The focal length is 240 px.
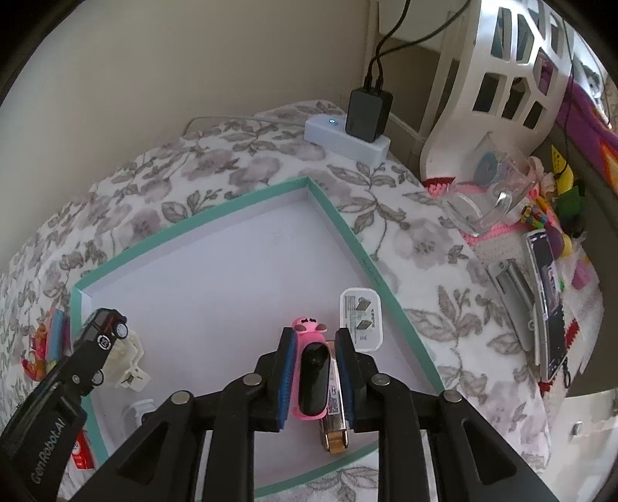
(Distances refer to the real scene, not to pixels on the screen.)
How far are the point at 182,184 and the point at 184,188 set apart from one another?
1.2 centimetres

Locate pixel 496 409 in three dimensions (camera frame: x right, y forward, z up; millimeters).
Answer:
(176, 148, -132)

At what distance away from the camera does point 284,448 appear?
14.1 cm

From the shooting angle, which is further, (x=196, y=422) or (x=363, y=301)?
(x=363, y=301)

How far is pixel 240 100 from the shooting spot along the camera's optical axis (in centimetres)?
34.5

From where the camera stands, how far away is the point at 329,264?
212 millimetres

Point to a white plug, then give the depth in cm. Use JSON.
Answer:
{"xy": [360, 321], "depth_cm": 14.5}

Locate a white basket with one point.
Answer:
(501, 77)

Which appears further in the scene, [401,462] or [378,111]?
[378,111]

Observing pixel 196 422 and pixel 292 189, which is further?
pixel 292 189

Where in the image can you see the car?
[104,332]

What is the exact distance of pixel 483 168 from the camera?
230mm

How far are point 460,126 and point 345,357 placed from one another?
1.028 ft

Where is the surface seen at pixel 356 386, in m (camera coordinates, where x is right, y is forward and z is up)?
(0.015, 0.073, -0.039)

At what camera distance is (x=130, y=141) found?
11.63 inches

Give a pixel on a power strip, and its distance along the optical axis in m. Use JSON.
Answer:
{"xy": [343, 139], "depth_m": 0.273}

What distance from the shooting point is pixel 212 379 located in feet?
0.533

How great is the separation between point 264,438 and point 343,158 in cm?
32.0

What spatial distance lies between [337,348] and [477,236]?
258mm

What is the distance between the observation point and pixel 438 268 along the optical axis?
0.215 meters

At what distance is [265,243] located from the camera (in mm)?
220
